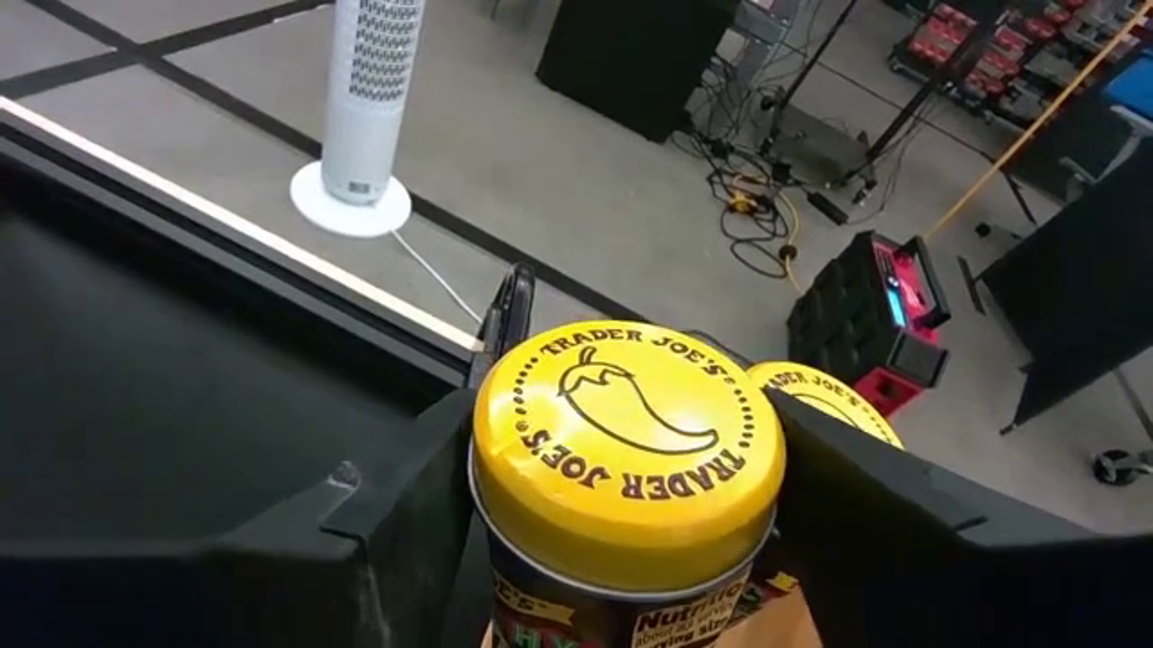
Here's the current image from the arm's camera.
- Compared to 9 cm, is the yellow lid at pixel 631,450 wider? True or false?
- false
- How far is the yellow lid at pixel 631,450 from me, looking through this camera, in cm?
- about 8.0 cm
